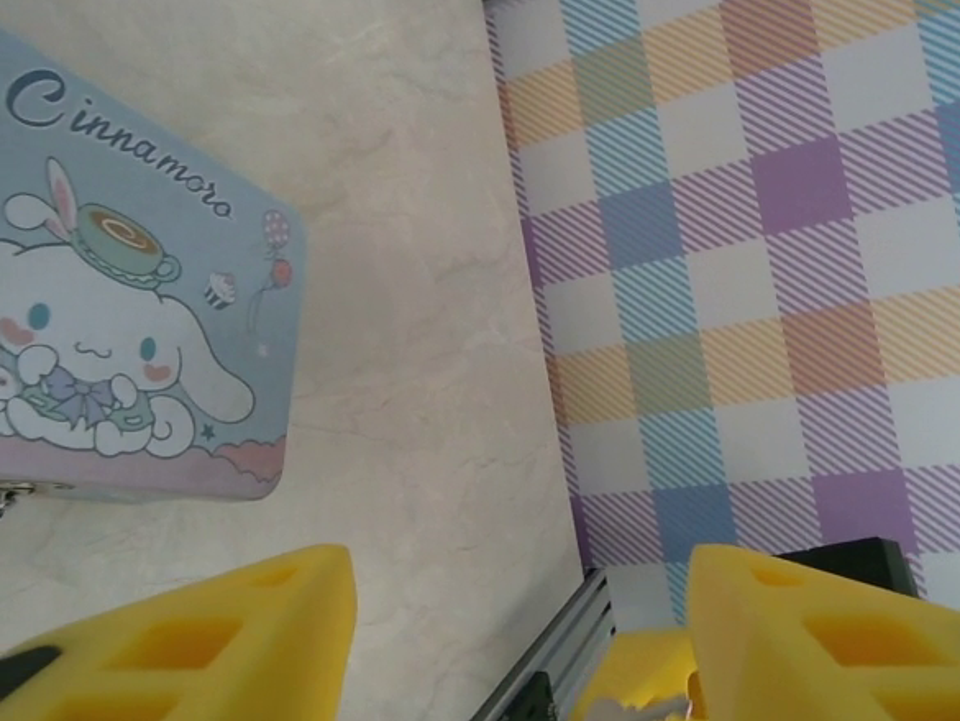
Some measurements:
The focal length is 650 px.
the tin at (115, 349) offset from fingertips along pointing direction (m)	0.117
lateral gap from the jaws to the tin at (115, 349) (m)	left: 0.131
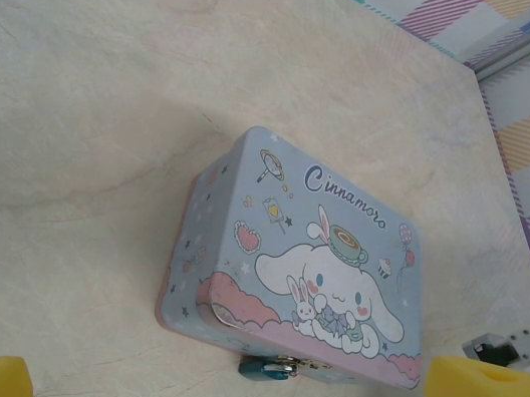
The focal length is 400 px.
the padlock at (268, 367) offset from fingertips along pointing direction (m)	0.123
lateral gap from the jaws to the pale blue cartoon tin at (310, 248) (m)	right: 0.053
